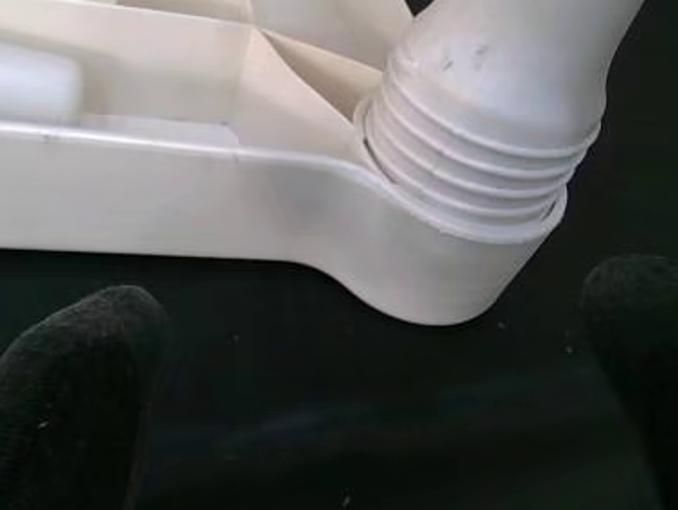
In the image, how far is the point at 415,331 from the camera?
0.20 m

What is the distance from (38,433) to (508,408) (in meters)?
0.14

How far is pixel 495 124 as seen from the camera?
0.522 feet

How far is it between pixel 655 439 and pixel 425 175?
3.73 inches

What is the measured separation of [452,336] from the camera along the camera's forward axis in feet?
0.65

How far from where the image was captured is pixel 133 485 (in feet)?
0.29

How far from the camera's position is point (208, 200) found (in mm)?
174

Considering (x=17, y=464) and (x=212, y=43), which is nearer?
(x=17, y=464)

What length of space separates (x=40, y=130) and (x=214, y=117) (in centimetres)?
6.5

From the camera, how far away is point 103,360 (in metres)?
0.08

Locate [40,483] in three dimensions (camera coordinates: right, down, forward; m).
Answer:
(-0.026, 0.020, 0.067)

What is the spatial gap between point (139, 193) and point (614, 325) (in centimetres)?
11.0

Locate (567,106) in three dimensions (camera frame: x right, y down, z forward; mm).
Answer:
(50, -32, 159)

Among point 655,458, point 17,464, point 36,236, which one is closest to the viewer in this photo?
point 17,464

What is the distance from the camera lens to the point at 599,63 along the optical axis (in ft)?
0.51

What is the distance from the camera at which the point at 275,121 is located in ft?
0.65

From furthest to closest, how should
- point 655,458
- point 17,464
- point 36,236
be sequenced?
point 36,236
point 655,458
point 17,464

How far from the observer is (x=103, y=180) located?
0.16 m

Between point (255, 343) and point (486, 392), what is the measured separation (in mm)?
60

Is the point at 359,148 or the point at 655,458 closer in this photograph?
the point at 655,458

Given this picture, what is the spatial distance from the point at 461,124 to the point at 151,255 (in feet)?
0.27

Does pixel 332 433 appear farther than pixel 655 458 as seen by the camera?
Yes

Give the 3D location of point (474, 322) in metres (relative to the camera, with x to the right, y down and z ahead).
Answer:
(0.037, 0.018, 0.204)
